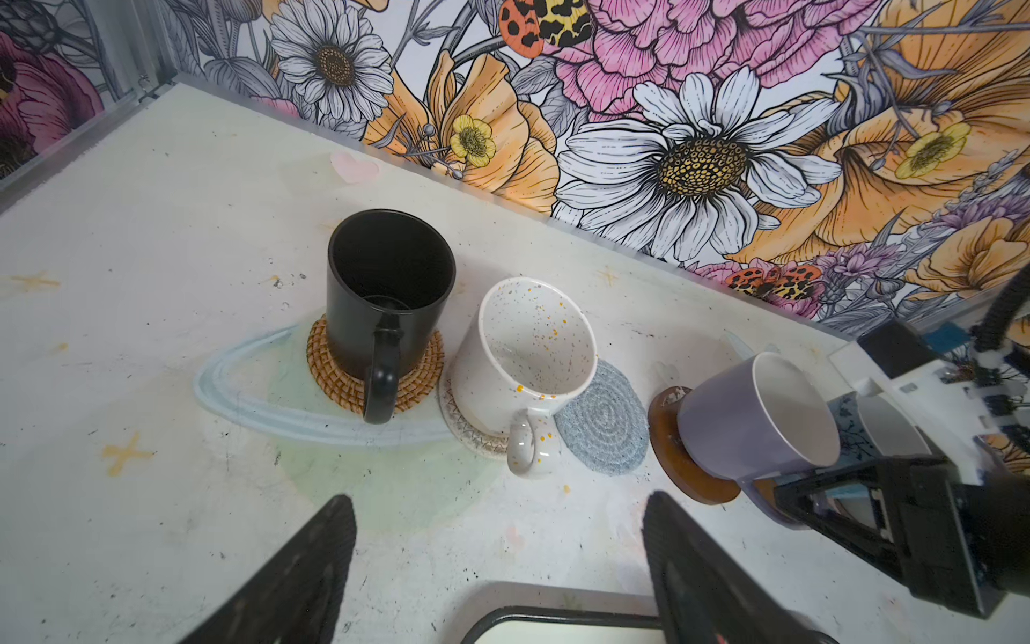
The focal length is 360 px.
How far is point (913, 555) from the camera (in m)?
0.204
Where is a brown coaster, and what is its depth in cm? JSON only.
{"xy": [338, 383], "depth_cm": 27.5}
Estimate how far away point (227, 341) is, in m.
0.267
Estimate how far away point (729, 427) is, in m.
0.301
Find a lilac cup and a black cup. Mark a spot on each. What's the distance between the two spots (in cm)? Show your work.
Lilac cup: pixel (756, 423), depth ~ 27.7 cm
Black cup: pixel (391, 258), depth ~ 27.6 cm
Gap across the image ~ 30.3 cm
Depth gap = 27.7 - 27.6 = 0.1 cm
Straight-line distance = sqrt(gap across the image**2 + depth gap**2) = sqrt(30.3**2 + 0.1**2) = 30.3 cm
